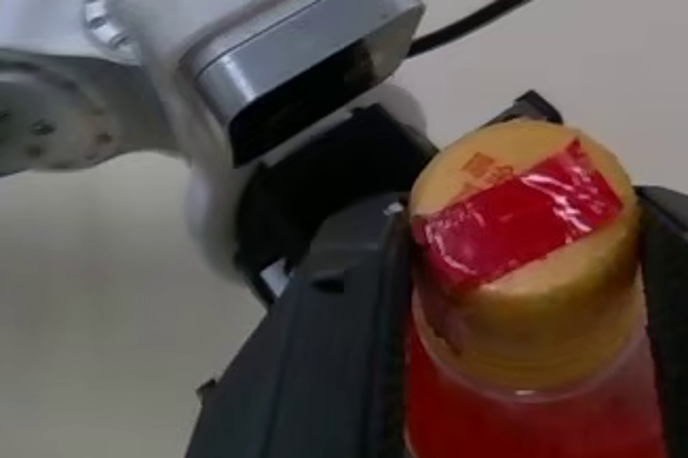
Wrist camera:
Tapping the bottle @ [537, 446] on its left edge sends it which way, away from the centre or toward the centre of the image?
Away from the centre
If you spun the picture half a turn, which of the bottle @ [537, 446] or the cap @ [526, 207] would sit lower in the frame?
The cap
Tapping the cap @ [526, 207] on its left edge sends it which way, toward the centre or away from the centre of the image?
Away from the centre
